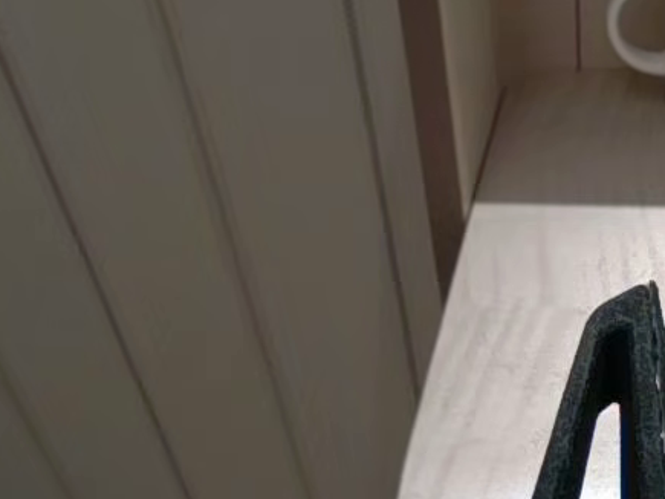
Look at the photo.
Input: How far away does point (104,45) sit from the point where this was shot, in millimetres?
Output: Somewhere near 636 millimetres.
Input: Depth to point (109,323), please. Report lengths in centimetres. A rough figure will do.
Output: Maybe 79 centimetres.
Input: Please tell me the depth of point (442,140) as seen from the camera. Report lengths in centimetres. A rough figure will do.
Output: Close to 49 centimetres.
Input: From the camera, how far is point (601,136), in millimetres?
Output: It's about 555 millimetres away.
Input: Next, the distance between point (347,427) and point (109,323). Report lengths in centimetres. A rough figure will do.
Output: Around 19 centimetres, point to point.
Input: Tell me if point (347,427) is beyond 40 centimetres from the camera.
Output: Yes.
